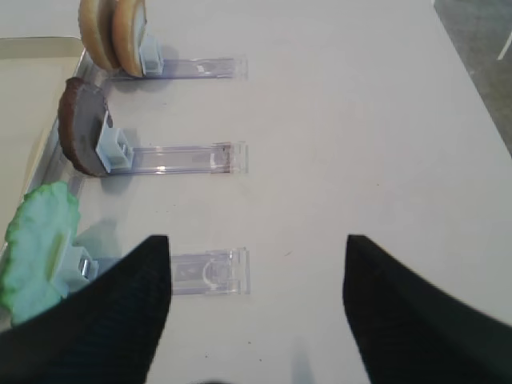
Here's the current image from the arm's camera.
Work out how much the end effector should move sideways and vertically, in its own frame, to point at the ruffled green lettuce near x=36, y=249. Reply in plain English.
Move the gripper 0.148 meters to the left and 0.073 meters down.
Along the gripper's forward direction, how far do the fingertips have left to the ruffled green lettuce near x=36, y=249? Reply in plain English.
I'd say 0.125 meters.
